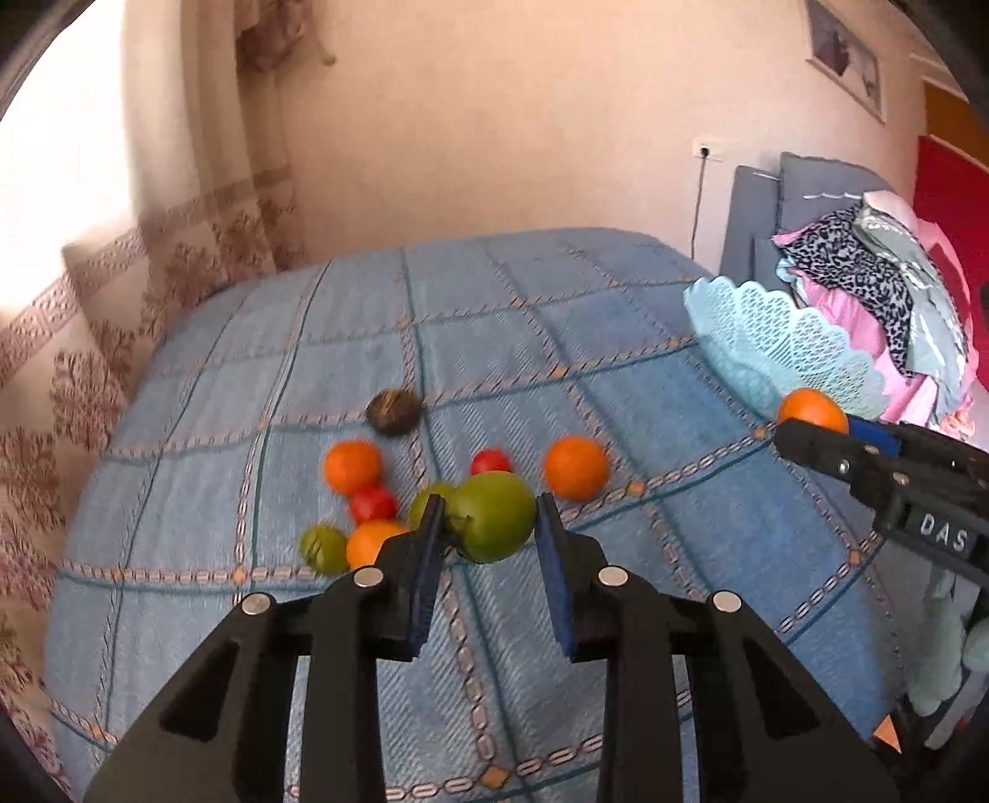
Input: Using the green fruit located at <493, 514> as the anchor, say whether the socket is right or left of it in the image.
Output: Right.
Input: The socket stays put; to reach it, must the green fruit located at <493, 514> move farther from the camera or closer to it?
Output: Farther.
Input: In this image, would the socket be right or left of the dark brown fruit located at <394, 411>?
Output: Right.
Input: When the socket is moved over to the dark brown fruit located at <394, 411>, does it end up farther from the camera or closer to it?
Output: Closer.
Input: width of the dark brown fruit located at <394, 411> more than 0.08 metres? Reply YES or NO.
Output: NO.
